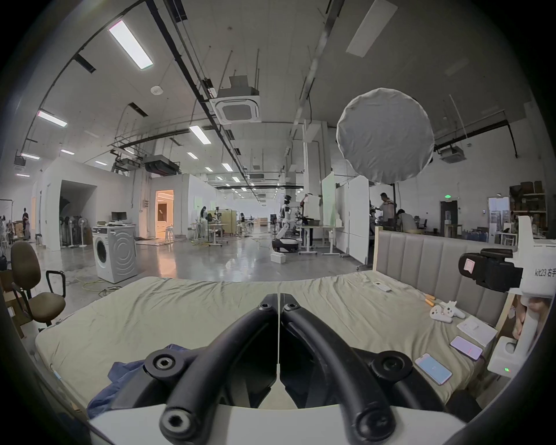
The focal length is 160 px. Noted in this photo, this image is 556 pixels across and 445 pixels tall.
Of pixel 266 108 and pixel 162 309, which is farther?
pixel 266 108

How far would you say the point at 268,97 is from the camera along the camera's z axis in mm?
4660

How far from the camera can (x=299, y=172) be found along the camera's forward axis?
7.746 meters

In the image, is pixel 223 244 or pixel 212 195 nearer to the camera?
pixel 223 244

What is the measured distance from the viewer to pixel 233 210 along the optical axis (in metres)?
7.378

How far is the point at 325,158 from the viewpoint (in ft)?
20.382

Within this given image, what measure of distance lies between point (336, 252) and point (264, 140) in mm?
6308

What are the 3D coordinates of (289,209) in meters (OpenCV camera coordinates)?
(0.299, -0.375, 4.440)

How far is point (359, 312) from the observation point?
675 mm

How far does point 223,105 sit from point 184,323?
3.616m

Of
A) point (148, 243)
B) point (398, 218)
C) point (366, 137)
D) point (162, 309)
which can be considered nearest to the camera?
point (162, 309)

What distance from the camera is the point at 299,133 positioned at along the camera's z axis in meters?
6.658

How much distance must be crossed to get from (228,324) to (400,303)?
34.88 inches

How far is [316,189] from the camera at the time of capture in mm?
6251

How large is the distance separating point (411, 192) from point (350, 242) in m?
5.884

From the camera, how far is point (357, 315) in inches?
25.63

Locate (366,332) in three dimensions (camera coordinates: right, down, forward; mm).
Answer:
(362, 447, 516)

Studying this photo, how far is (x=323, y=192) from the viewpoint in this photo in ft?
16.096

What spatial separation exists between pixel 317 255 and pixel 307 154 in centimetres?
426.7

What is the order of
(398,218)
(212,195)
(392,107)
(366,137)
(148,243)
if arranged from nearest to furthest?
(392,107), (366,137), (398,218), (148,243), (212,195)

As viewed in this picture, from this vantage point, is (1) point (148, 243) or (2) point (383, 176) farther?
(1) point (148, 243)

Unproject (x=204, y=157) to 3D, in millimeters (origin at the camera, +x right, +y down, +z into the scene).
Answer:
(-3756, -3335, 7371)

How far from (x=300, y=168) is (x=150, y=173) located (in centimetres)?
732.5
